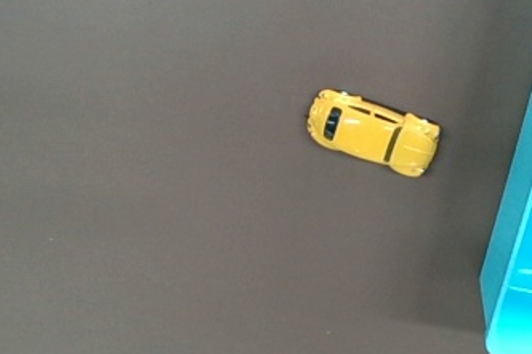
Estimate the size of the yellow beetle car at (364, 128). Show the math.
Real size: about 10.6 cm
Endpoints: (309, 109), (433, 153)
Apparent size = sqrt((433 - 309)^2 + (153 - 109)^2) = 132 px
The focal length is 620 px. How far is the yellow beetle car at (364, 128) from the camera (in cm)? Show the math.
Distance = focal length * real size / apparent size = 620 * 10.6 / 132 = 49.8 cm
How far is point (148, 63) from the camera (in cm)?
51.3
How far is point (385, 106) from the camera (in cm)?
51.1
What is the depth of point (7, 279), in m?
0.579
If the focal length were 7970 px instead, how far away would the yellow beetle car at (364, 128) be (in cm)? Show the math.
Distance = focal length * real size / apparent size = 7970 * 10.6 / 132 = 640.0 cm
